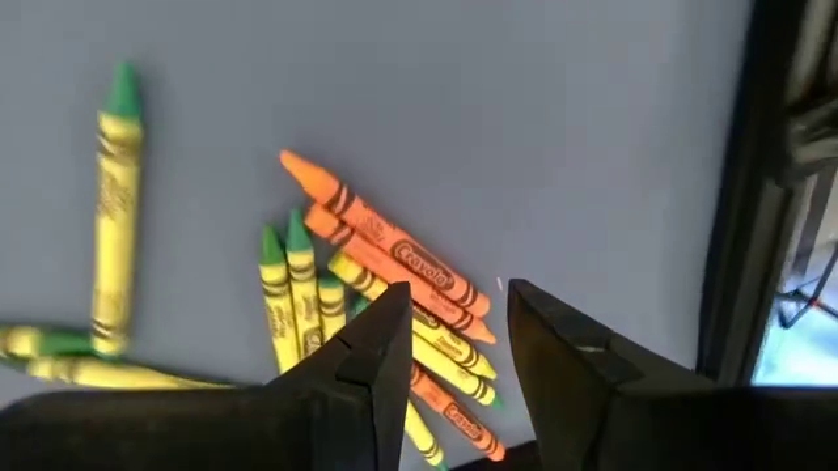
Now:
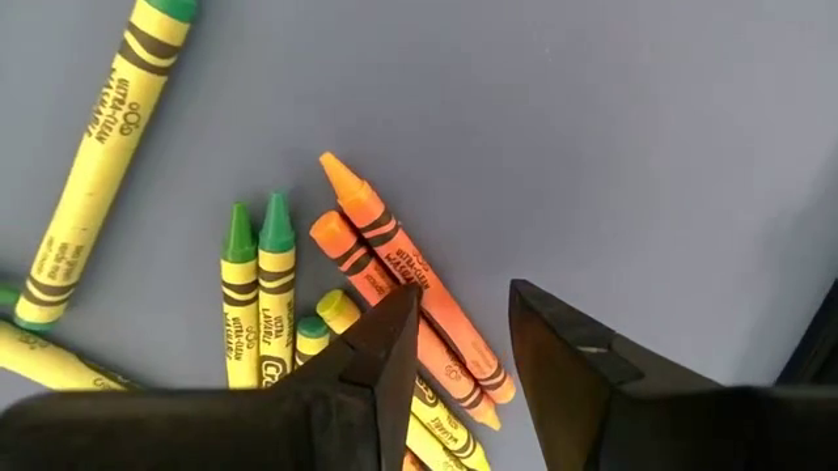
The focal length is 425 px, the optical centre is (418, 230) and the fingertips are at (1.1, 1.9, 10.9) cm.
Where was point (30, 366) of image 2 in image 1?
[121, 383]
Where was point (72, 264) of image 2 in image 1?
[119, 305]
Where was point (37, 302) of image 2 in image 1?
[108, 337]
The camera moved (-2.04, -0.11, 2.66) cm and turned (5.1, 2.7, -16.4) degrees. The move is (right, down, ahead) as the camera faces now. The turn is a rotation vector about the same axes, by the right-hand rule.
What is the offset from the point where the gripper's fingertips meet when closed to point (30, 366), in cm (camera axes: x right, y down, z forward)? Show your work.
Same point in image 1: (121, 383)
Lens distortion: small
With the camera's turn undone = (121, 383) rotated by (-5.1, -2.7, 16.4) degrees = (42, 333)
Parallax in y = 333 - 366 = -33 px
Pixels from centre = 333 - 230 = 103 px
Depth = (focal length × move down - pixels from centre × move ahead) / parallax = (425 × (-0.11) - 103 × 2.66) / (-33) = (-46.75 - 273.98) / (-33) = -320.73 / (-33) = 9.7 cm
Right of the camera = (x - centre x) × depth / focal length = (30 - 418) × 9.7 / 425 = -8.9 cm
Down from the camera = (y - centre y) × depth / focal length = (366 - 230) × 9.7 / 425 = 3.1 cm
From the fingertips = (right, down, depth) - fingertips = (-8.9, 3.1, 9.7) - (1.1, 1.9, 10.9) = (-10.0, 1.2, -1.2) cm
Between the fingers? no
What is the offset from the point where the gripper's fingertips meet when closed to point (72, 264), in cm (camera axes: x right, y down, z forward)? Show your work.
Same point in image 1: (119, 305)
Lens distortion: small
With the camera's turn undone = (119, 305) rotated by (-5.1, -2.7, 16.4) degrees = (70, 252)
Parallax in y = 252 - 264 = -12 px
Pixels from centre = 252 - 230 = 22 px
Depth = (focal length × move down - pixels from centre × move ahead) / parallax = (425 × (-0.11) - 22 × 2.66) / (-12) = (-46.75 - 58.52) / (-12) = -105.27 / (-12) = 8.8 cm
Right of the camera = (x - centre x) × depth / focal length = (72 - 418) × 8.8 / 425 = -7.2 cm
Down from the camera = (y - centre y) × depth / focal length = (264 - 230) × 8.8 / 425 = 0.7 cm
From the fingertips = (right, down, depth) - fingertips = (-7.2, 0.7, 8.8) - (1.1, 1.9, 10.9) = (-8.3, -1.2, -2.1) cm
Between the fingers? no
